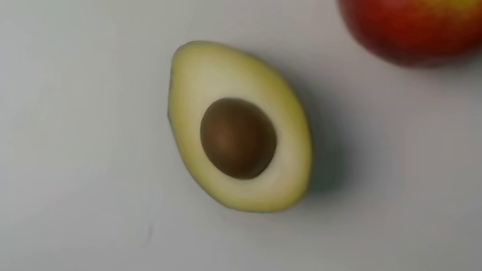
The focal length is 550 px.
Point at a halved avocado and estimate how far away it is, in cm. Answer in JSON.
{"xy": [237, 116], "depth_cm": 25.0}
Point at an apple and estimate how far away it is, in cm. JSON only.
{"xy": [421, 11], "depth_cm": 21.8}
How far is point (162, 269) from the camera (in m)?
0.303
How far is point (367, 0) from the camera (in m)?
0.230
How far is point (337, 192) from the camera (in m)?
0.290
